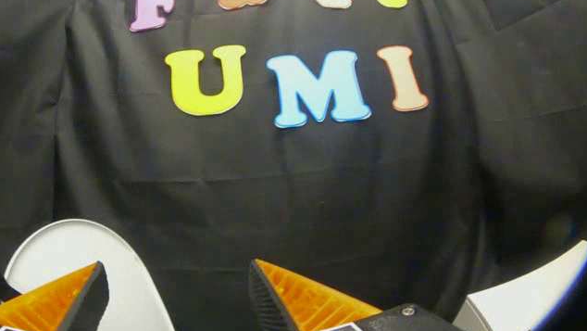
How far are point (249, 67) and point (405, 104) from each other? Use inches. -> Straight line: 24.8 in.
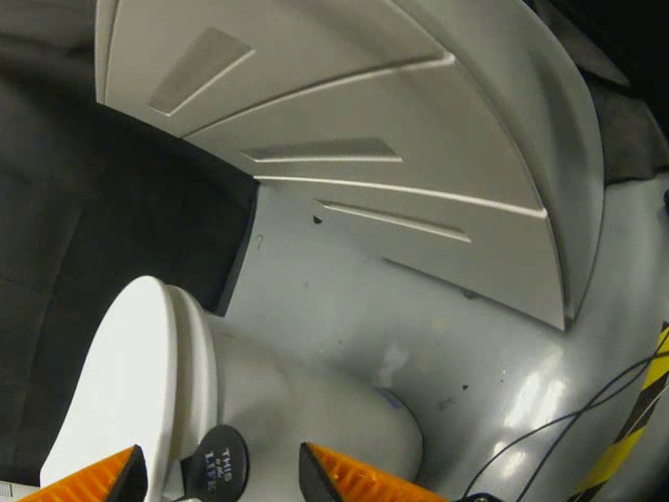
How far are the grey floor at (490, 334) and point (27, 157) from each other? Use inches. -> Straight line: 46.2 in.
